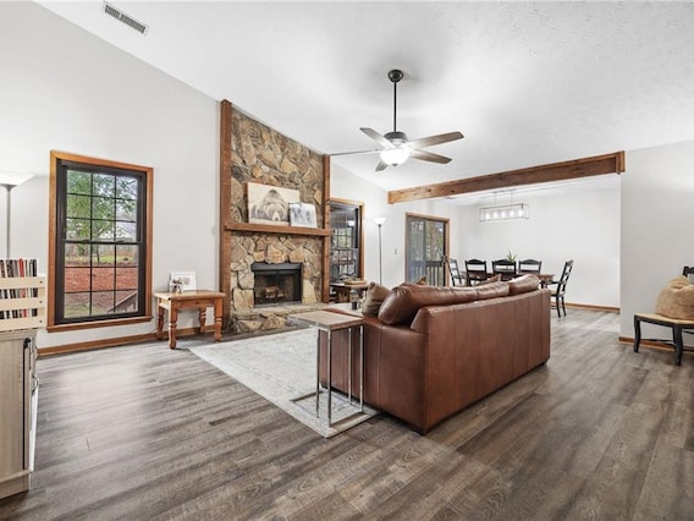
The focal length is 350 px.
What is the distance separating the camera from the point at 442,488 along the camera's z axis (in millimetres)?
1699

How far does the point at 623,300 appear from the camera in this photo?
15.6 feet

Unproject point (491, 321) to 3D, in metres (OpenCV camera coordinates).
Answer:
(1.13, 0.47, 2.72)

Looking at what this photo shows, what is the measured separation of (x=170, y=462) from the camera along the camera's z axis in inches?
74.1

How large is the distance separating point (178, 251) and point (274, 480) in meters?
3.79

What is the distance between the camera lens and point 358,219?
7.18 m

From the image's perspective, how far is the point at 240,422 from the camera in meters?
2.35

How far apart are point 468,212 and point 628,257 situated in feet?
17.0

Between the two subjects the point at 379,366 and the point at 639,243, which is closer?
the point at 379,366

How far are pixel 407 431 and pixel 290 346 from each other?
7.53 ft

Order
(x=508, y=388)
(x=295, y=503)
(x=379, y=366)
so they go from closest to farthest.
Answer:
(x=295, y=503) → (x=379, y=366) → (x=508, y=388)

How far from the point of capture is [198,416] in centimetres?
243

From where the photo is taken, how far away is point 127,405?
2582mm

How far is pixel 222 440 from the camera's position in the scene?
6.94 feet

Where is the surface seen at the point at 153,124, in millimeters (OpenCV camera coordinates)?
(-2556, -1798, 4530)

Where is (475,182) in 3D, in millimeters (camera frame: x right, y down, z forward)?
(2269, -1368, 6131)

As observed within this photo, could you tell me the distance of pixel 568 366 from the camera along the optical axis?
12.0 ft

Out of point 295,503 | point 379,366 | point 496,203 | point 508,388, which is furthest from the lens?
point 496,203

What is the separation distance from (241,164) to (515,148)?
4.01 m

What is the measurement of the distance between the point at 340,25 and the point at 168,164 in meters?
2.91

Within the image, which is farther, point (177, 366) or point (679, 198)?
point (679, 198)

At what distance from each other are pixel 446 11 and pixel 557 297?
565 centimetres

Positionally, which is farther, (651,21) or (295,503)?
(651,21)
